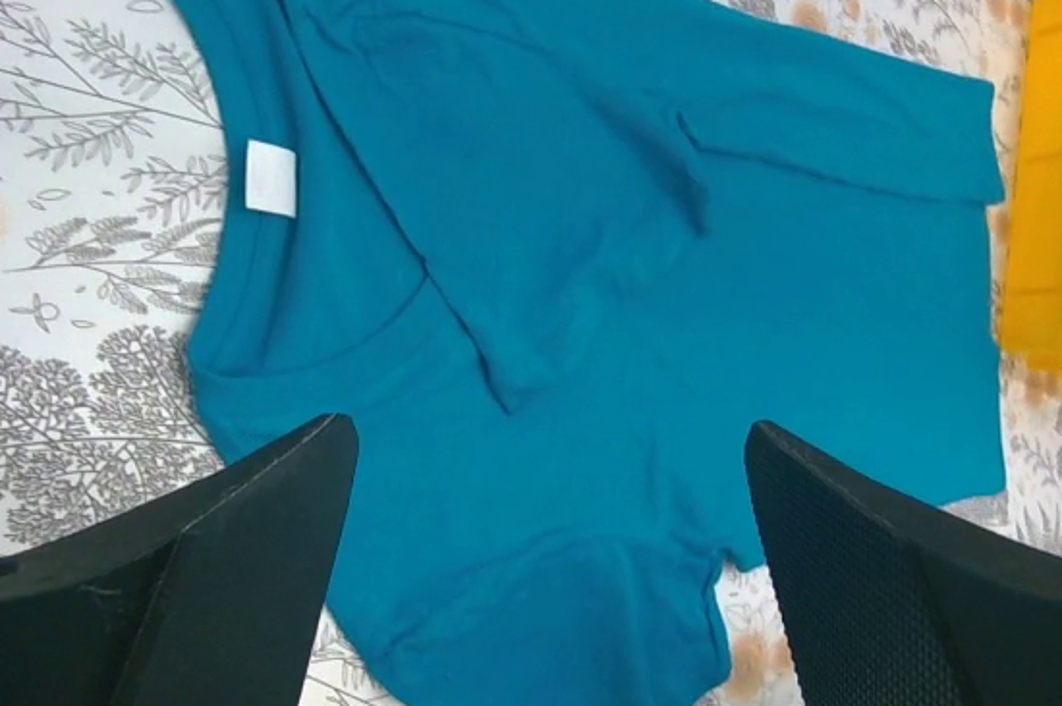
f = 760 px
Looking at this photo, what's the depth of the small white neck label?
290 mm.
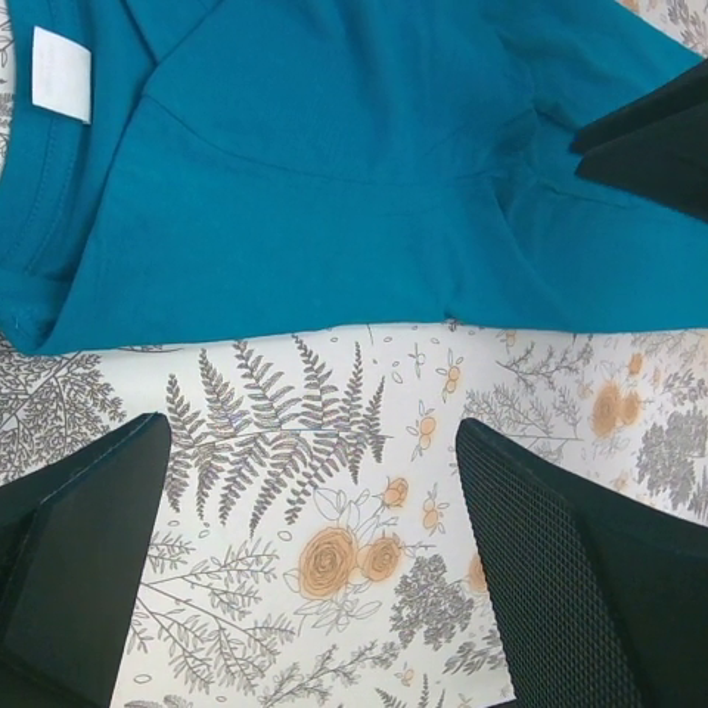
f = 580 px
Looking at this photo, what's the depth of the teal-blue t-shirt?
265 mm.
